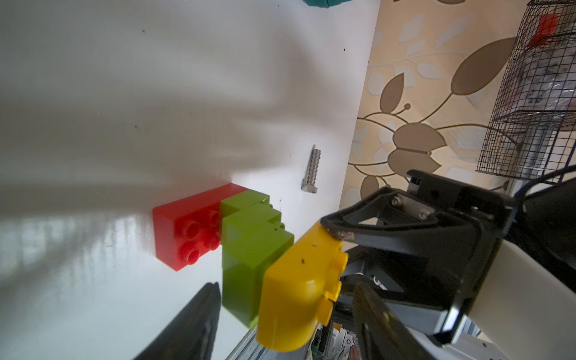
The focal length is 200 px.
- deeper object, the point at column 331, row 215 vs the point at column 312, row 242: The point at column 331, row 215.
- the point at column 235, row 146 distance to camera: 15.8 cm.
- closer to viewer the point at column 109, row 54 vs the point at column 430, row 270: The point at column 109, row 54.
- camera-to-point at column 507, row 215 distance: 12.6 cm.
- d(the point at column 235, row 146, the point at column 507, row 215): 18.8 cm.
- sensor-to-point at column 165, row 185 distance: 11.4 cm.
- line length the point at column 331, row 215 to the point at column 430, row 270: 7.8 cm.
- line length the point at column 312, row 242 to the point at column 165, row 185: 8.7 cm.
